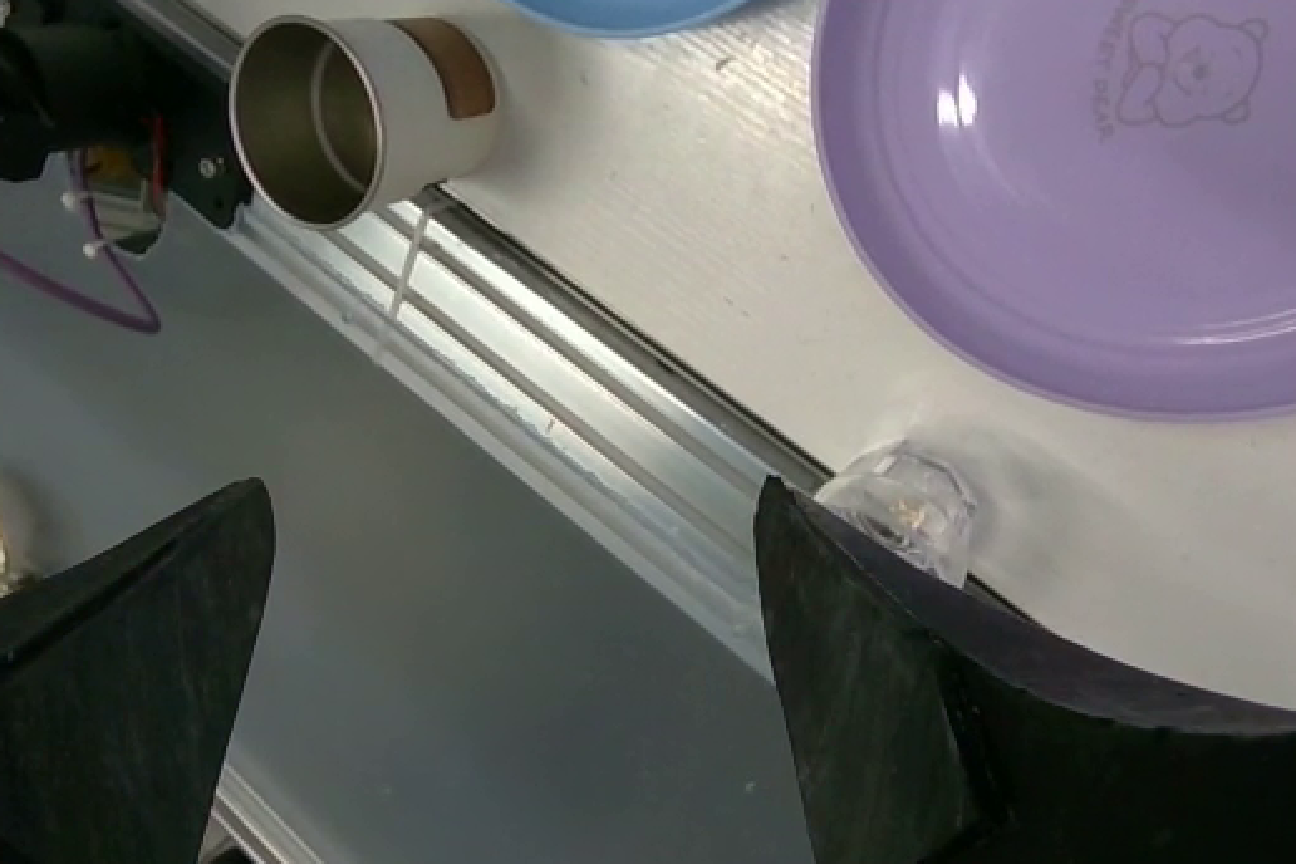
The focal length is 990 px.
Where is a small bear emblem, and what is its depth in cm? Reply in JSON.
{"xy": [1191, 69], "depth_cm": 27.6}
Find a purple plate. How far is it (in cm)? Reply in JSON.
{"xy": [1073, 43], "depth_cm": 28.9}
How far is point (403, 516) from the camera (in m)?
0.531
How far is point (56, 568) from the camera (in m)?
0.791
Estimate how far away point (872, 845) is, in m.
0.094
